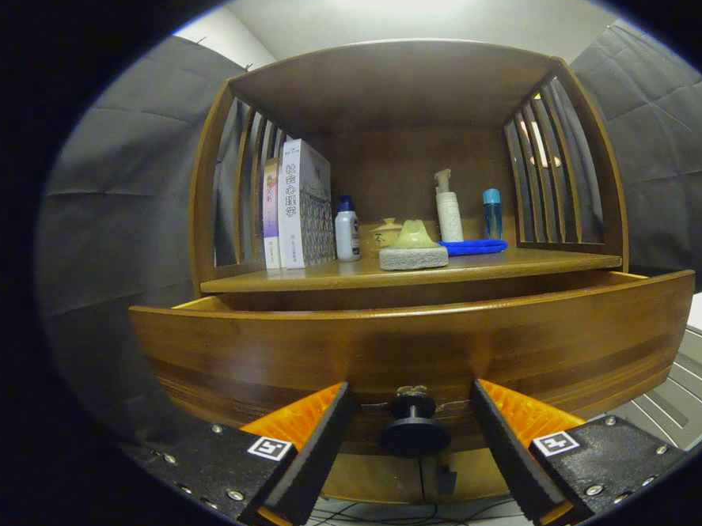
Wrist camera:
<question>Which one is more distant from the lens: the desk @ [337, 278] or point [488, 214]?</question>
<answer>point [488, 214]</answer>
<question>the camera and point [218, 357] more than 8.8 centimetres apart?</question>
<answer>yes</answer>
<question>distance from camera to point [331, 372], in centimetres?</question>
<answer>approximately 14.2 centimetres</answer>
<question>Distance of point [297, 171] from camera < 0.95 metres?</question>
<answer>yes</answer>
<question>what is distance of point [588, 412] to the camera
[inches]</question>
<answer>approximately 4.0 inches</answer>
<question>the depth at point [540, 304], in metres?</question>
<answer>approximately 0.114 metres</answer>
